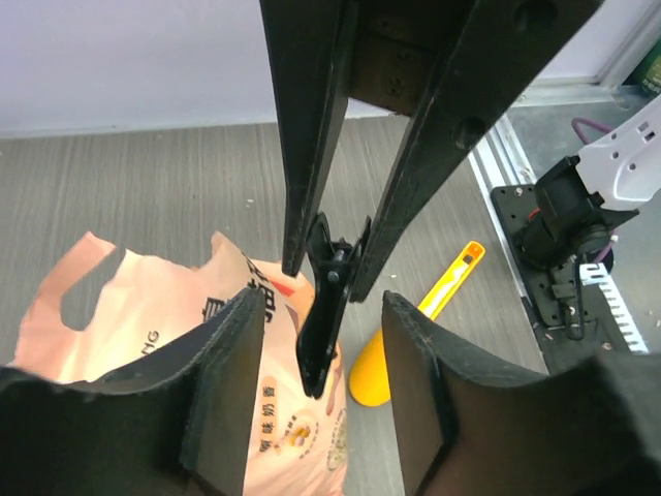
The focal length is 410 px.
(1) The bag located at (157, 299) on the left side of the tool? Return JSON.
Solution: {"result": true}
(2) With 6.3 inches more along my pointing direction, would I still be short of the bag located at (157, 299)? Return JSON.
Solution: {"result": false}
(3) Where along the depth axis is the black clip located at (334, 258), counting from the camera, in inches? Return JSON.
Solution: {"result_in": 6.2}
